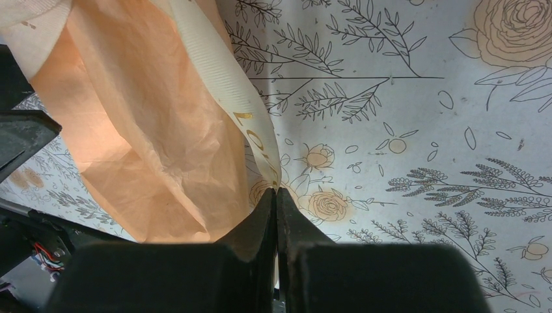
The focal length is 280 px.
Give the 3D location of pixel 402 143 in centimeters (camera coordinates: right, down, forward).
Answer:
(6.9, -0.9, 15.6)

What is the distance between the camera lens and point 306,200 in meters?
0.20

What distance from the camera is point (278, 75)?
0.16m

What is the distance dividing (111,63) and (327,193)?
0.467 ft

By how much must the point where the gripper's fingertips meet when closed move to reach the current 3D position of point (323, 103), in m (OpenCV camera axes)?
(0.026, -0.050, 0.012)

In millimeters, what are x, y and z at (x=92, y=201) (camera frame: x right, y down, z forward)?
(-210, 47, 315)

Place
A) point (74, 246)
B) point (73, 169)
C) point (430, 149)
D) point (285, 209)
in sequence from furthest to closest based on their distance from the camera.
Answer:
point (74, 246)
point (73, 169)
point (430, 149)
point (285, 209)

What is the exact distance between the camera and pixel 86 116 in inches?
6.66

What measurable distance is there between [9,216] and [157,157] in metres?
0.45

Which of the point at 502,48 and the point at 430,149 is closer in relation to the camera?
the point at 502,48

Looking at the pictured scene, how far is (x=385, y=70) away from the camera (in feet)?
0.46

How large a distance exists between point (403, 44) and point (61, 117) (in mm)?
191

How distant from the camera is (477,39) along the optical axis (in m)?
0.12

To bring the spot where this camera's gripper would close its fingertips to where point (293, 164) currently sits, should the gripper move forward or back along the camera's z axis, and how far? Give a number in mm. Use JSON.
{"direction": "forward", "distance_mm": 40}

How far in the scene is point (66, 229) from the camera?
0.37 meters

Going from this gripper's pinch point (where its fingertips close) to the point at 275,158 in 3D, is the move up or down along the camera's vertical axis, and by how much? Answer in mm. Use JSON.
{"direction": "up", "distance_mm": 19}

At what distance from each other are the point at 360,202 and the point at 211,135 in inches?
4.34

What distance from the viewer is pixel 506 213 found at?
0.507ft

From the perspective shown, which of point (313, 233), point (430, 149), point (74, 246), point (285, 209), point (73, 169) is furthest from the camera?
point (74, 246)

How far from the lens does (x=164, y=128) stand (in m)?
0.12

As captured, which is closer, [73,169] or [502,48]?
[502,48]

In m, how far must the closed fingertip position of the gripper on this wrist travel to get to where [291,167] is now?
0.04

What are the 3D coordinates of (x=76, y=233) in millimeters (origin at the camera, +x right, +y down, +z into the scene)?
(-269, 98, 370)

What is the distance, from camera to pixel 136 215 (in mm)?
179

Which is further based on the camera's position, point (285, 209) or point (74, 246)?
point (74, 246)

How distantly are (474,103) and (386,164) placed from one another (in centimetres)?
5.3

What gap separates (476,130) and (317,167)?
88 millimetres
